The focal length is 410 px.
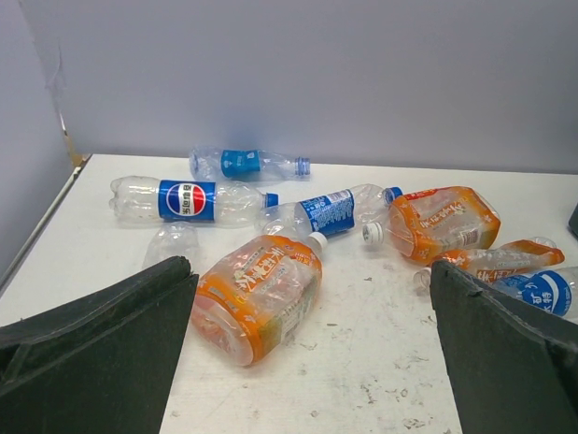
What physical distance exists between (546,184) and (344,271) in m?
0.475

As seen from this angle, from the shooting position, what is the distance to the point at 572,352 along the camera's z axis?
0.063 metres

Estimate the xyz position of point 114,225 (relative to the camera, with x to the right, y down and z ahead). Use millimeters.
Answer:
(-249, 13, 602)

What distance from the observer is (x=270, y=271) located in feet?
1.512

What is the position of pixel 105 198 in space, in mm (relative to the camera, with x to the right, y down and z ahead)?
(-279, -28, 645)

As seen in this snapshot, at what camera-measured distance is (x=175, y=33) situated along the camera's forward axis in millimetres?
611

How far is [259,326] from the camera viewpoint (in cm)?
40.3

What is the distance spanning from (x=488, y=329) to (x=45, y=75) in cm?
74.2

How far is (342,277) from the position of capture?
1.779 ft

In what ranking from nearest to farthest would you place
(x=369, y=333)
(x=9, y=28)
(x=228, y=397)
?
(x=228, y=397) < (x=369, y=333) < (x=9, y=28)

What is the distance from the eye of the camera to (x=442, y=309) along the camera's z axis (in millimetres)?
131

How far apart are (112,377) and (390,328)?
43.1 cm

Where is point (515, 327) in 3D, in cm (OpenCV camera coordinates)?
(4.7, 2.3, 8.0)

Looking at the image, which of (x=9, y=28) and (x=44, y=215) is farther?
(x=44, y=215)

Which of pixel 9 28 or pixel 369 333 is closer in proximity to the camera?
pixel 369 333

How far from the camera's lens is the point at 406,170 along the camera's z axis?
0.746 metres

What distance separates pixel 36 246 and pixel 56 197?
0.149 m

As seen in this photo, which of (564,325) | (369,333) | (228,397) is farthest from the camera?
(369,333)

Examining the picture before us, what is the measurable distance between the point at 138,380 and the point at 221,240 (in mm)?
478

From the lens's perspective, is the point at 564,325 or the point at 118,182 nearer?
the point at 564,325

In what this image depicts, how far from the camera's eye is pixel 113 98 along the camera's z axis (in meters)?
0.678

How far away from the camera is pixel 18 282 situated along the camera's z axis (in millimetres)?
517
